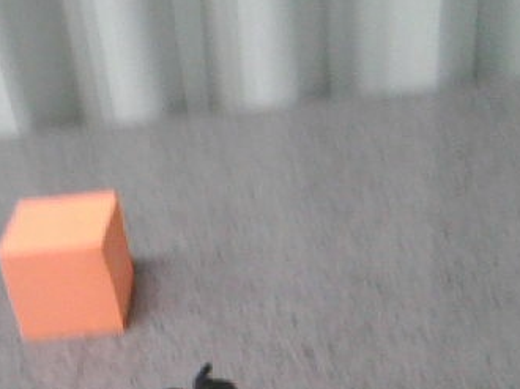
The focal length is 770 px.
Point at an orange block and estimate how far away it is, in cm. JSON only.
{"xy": [66, 263], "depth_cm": 42.4}
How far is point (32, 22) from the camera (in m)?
0.69
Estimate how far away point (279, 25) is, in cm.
67.3
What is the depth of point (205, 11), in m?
0.69
